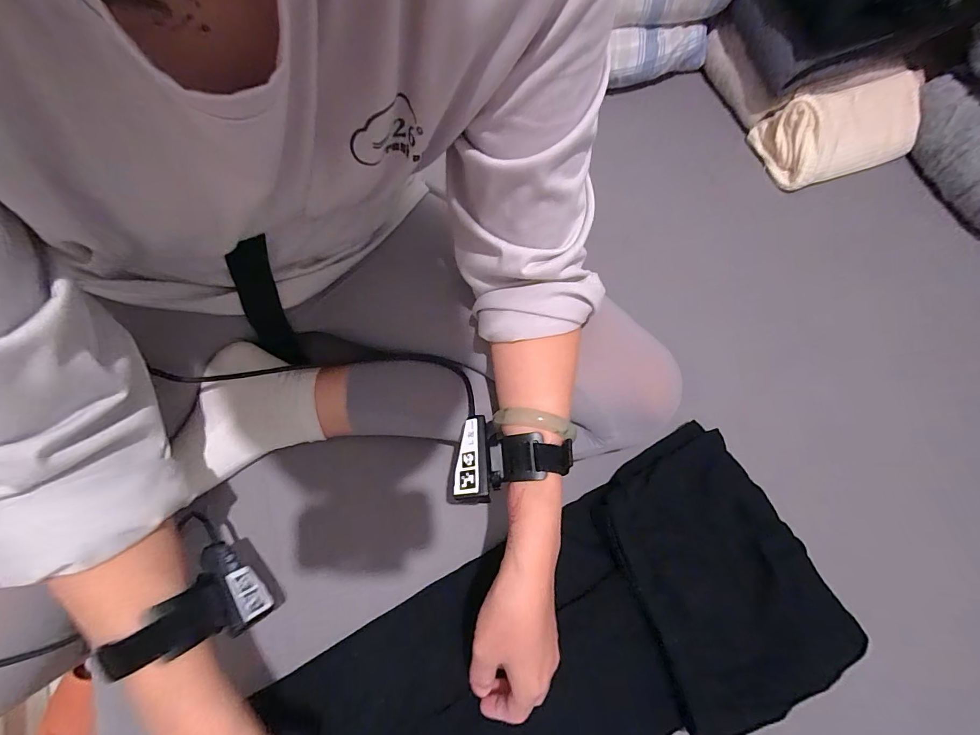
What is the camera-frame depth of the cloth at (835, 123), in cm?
62.1
